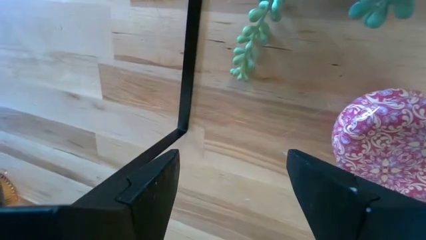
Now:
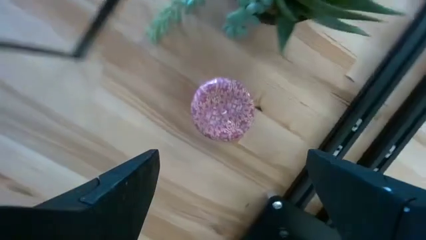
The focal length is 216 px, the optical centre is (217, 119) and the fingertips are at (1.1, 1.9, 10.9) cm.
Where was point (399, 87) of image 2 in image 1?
out of view
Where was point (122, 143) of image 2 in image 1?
[258, 204]
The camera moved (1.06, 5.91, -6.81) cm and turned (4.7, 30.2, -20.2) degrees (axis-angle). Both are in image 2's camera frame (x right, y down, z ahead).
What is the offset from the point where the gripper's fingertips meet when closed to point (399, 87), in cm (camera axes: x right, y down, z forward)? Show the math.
Match in image 1: out of view, so can't triangulate
Estimated depth ≈ 25.1 cm
Right of the camera ≈ 21.5 cm
Down from the camera ≈ -3.8 cm
Offset = (right, down, depth) − fingertips = (21.5, -3.8, 25.1) − (1.1, 1.9, 10.9) = (20.4, -5.7, 14.2) cm
Would the fingertips close on that exact spot? no
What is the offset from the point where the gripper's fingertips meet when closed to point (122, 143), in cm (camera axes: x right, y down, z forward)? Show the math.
Match in image 1: (258, 204)
Lens distortion: small
Without the rotation = (258, 204) rotated by (-4.7, -30.2, 20.2) degrees = (102, 222)
Shift in y = 222 − 143 = 79 px
Pixels from centre = 222 − 119 = 103 px
Depth = (focal length × move down − pixels from centre × move ahead) ÷ shift = (216 × 5.91 − 103 × (-6.81)) ÷ 79 = (1276.56 − (-701.43)) ÷ 79 = 1977.99 ÷ 79 = 25.0 cm
Right of the camera = (x − centre x) × depth ÷ focal length = (122 − 217) × 25.0 ÷ 216 = -11.0 cm
Down from the camera = (y − centre y) × depth ÷ focal length = (143 − 119) × 25.0 ÷ 216 = 2.8 cm
Offset = (right, down, depth) − fingertips = (-11.0, 2.8, 25.0) − (1.1, 1.9, 10.9) = (-12.1, 0.9, 14.1) cm
Would the fingertips close on that exact spot? no
